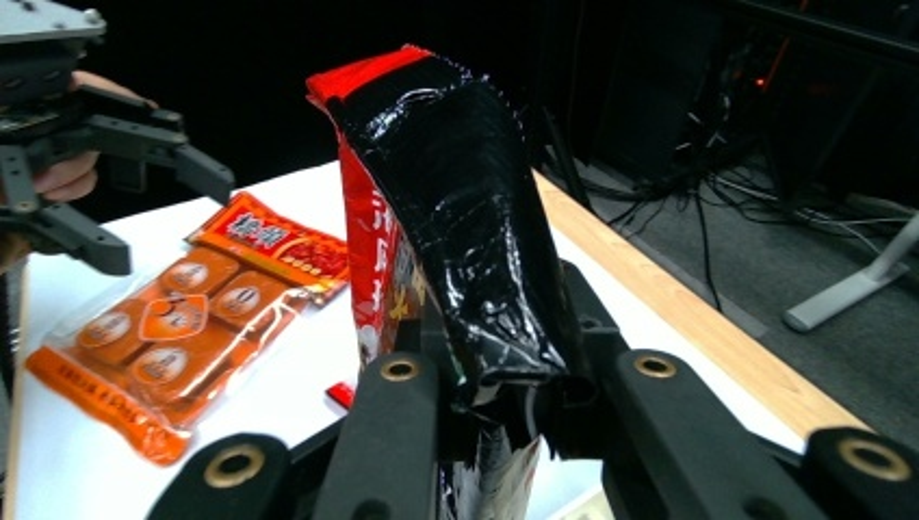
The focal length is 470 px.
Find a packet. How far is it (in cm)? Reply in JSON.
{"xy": [141, 360], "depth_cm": 37.4}
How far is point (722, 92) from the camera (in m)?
1.652
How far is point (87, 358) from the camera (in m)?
0.378
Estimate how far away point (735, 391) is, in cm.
38.9
